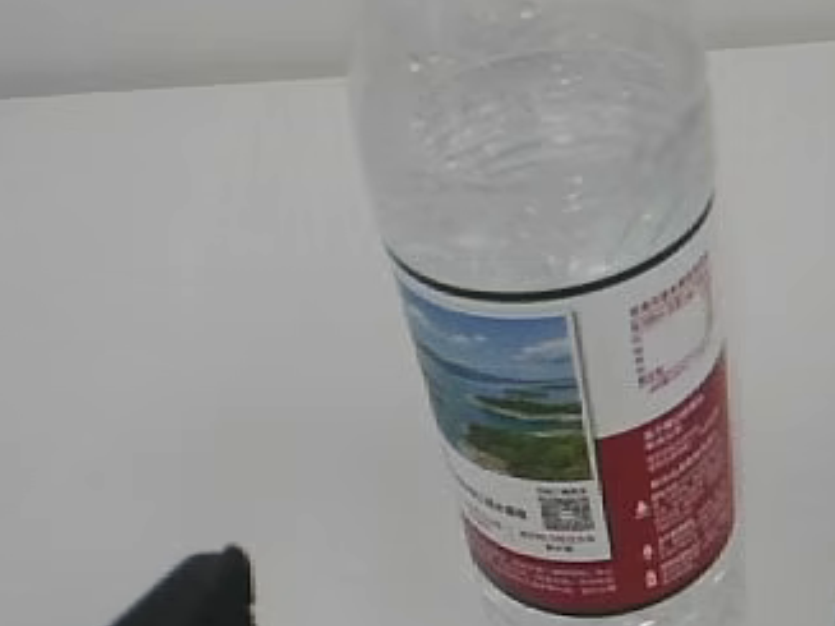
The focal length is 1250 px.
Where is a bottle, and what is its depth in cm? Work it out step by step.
Location: (547, 274)
Endpoints: (380, 239), (711, 212)
Apparent size = √((711 - 380)² + (239 - 212)²) = 332 px
Real size ≈ 5.8 cm
Depth = focal length · real size / apparent size = 1250 · 5.8 / 332 = 21.8 cm
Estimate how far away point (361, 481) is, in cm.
36.1
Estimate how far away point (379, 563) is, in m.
0.337
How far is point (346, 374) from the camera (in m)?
0.398
